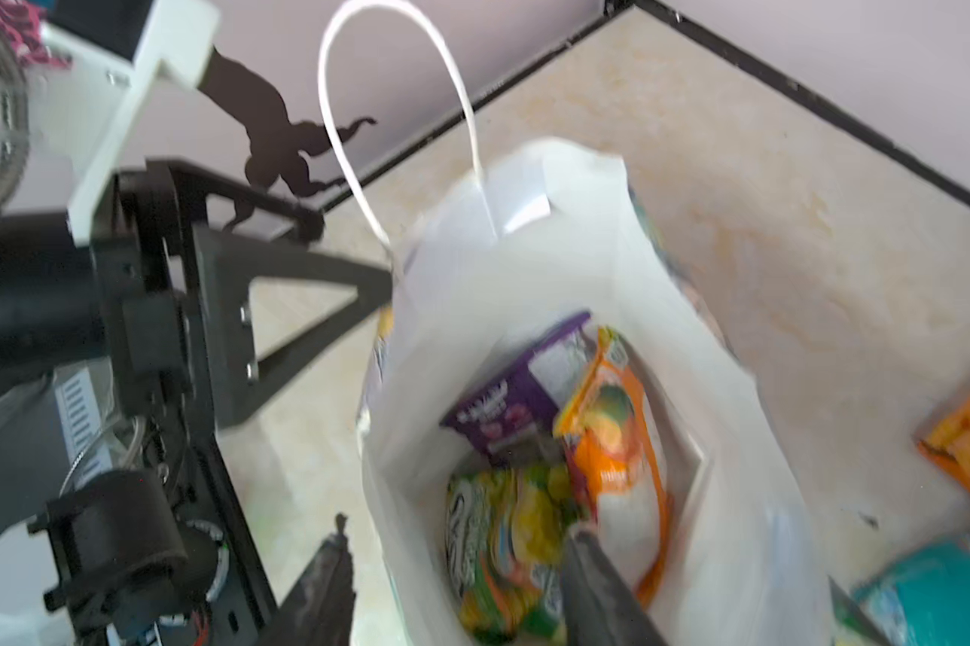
- Scanning upward from the bottom edge of the image, which of the green packet near (507, 507) or the purple packet near (511, 410) do you hit last?
(A) the green packet
(B) the purple packet
- B
- Going from the bottom of the image toward the top, which do you get to later: the purple packet near (511, 410) or the green packet near (507, 507)?
(A) the green packet
(B) the purple packet
- B
